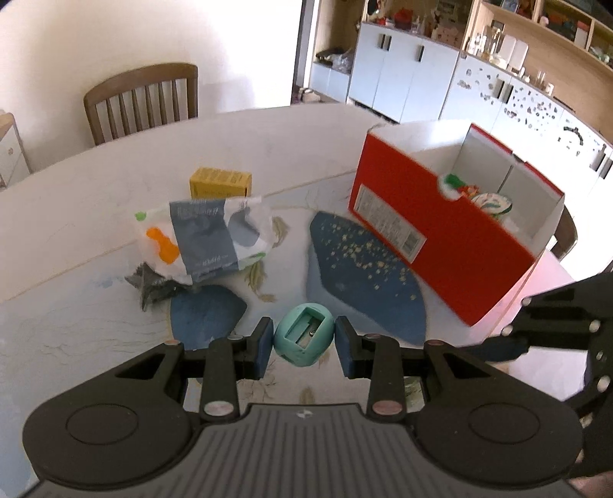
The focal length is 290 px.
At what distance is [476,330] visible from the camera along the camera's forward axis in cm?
25.2

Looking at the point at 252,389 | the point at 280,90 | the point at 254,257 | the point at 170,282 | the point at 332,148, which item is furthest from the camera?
the point at 280,90

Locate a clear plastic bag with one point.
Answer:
(207, 238)

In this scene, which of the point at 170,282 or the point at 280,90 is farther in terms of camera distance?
the point at 280,90

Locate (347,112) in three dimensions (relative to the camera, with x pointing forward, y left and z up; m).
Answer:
(0.595, -0.100, 0.328)

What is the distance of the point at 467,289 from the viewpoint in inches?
9.55

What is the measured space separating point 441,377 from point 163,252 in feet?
0.679

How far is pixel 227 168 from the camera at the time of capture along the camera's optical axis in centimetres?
38.5

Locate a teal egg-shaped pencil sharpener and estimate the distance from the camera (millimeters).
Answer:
[304, 334], 151 millimeters

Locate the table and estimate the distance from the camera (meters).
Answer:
(77, 215), 0.292 meters

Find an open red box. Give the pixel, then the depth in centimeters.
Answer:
(440, 230), 24.6 centimeters

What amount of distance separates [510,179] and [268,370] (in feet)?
1.508

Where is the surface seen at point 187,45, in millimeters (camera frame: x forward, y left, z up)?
(832, 456, 826)

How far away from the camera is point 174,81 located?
2.819 ft

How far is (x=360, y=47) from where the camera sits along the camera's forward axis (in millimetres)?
2034

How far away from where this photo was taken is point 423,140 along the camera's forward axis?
0.348 metres

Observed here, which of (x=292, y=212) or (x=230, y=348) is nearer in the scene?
(x=230, y=348)

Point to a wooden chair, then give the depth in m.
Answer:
(141,78), 0.771 m

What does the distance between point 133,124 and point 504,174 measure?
1.181 metres

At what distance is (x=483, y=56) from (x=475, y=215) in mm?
2100

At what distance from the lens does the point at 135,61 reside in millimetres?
755

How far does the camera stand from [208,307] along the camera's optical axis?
0.238 metres

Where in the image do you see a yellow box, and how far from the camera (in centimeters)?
(220, 182), 31.0 centimeters
